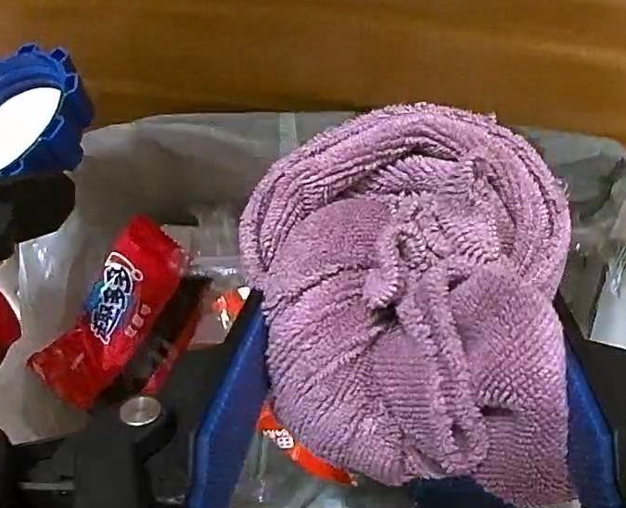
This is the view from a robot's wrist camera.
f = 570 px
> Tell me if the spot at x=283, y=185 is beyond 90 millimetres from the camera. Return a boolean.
True
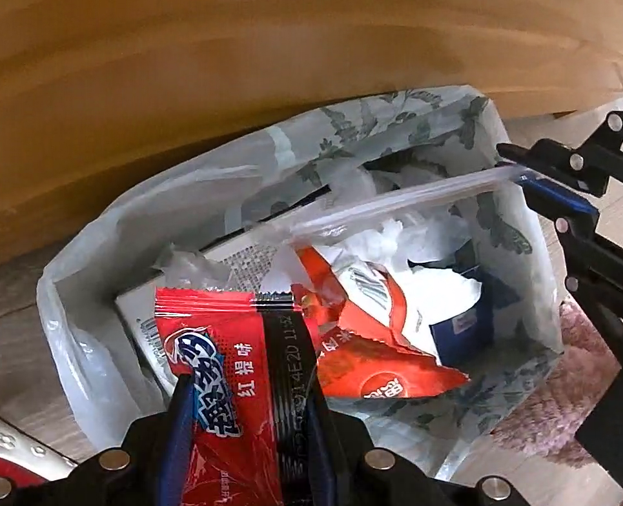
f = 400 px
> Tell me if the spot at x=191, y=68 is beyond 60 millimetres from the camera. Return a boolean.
True
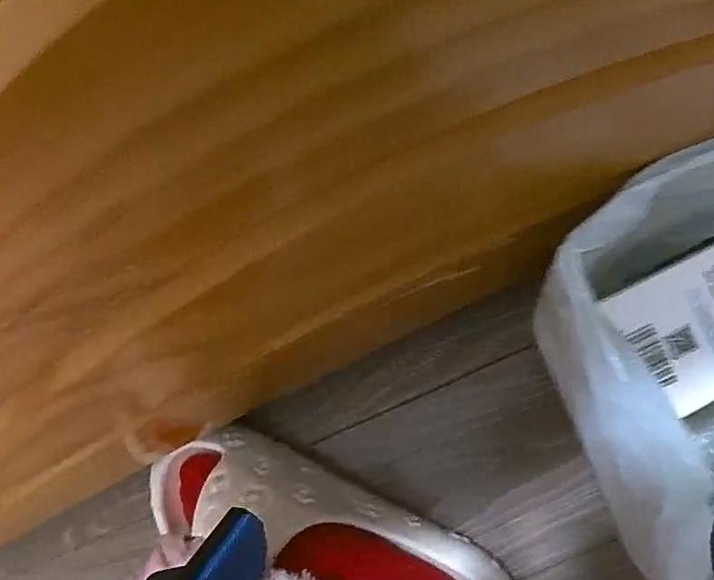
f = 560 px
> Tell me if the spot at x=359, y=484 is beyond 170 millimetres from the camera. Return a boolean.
True
